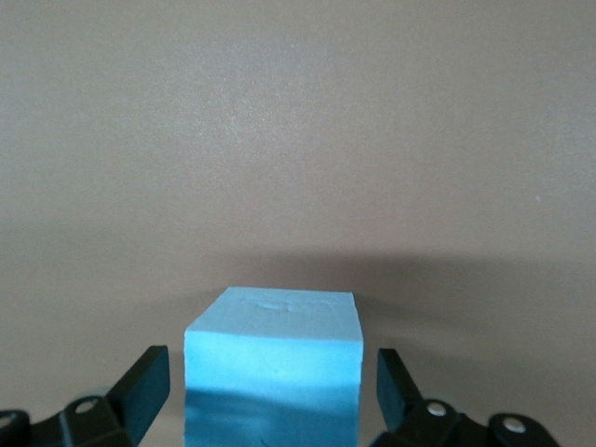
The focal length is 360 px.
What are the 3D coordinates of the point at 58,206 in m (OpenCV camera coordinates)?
(-0.123, -0.009, 0.181)

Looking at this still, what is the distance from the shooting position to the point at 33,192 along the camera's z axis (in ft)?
0.595

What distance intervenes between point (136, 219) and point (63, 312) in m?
0.064

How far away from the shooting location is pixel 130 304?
0.599 ft

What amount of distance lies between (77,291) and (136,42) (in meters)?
0.128

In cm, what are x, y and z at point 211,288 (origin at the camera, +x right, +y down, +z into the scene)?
(-4.4, 3.1, 17.9)

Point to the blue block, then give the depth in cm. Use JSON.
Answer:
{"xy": [273, 348], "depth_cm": 11.9}

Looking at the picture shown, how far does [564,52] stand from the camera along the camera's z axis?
0.524 feet

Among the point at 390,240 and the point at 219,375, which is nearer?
the point at 219,375

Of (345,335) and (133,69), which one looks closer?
(345,335)

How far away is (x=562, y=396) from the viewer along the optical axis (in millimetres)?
172

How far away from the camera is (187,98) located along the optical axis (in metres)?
0.173

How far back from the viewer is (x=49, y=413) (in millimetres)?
191

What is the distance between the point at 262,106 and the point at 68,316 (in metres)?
0.146

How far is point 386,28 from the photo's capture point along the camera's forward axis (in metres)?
0.164

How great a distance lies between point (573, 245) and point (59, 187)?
0.251 meters

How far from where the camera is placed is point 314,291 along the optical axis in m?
0.175
